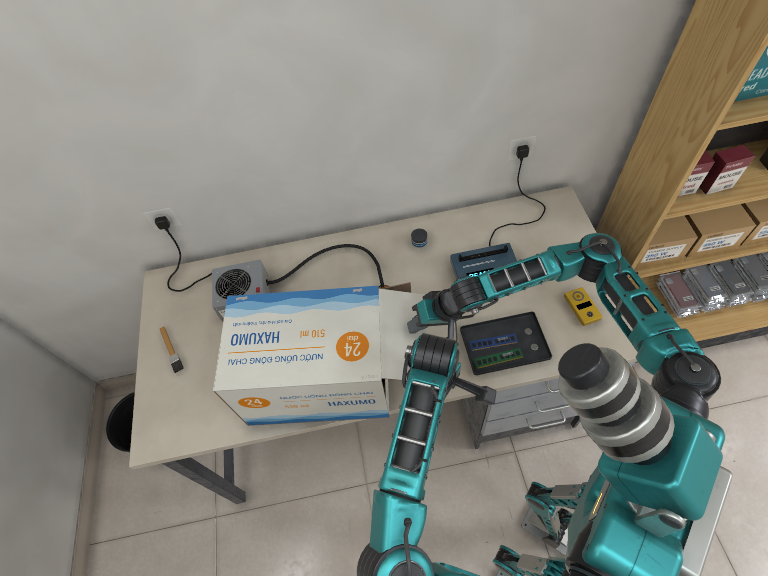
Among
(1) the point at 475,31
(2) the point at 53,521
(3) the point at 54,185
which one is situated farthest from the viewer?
(2) the point at 53,521

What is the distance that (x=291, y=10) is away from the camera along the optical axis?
1.085 m

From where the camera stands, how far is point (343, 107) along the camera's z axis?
131.2 cm

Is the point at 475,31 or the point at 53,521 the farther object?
the point at 53,521

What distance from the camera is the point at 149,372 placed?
4.833 feet

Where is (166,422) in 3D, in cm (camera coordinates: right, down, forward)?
(-59.2, 36.6, 138.8)

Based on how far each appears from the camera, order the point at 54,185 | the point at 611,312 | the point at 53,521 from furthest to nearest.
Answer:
the point at 53,521 > the point at 54,185 > the point at 611,312

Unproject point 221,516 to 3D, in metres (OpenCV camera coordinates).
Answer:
(-0.633, 0.890, 1.987)

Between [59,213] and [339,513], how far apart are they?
1407 millimetres

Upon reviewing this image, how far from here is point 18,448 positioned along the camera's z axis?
1713mm

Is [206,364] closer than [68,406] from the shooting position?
Yes

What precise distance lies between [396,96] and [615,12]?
56.2 centimetres

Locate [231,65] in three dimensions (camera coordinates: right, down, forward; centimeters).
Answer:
(-34.7, -50.7, 116.1)

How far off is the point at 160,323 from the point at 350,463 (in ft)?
3.123

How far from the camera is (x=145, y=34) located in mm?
1069

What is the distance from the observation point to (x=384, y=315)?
1.224m

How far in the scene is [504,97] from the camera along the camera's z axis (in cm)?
138.3

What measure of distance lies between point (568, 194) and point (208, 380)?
128.0 centimetres

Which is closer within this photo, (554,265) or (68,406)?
(554,265)

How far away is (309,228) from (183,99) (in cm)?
57.8

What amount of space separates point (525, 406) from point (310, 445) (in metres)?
0.937

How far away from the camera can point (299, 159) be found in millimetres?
1426

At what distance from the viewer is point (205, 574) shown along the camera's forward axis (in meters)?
1.883
